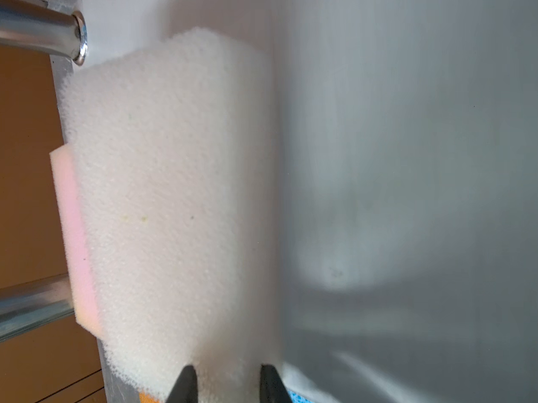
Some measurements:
### Which way is the off-white sponge from the fingertips, left or right, and how far?
1.7 cm to the left

### Along the approach axis only, how far from the fingertips to the off-white sponge?
a: 5.4 cm
b: 3.1 cm
c: 9.3 cm
d: 1.8 cm
b: 3.1 cm

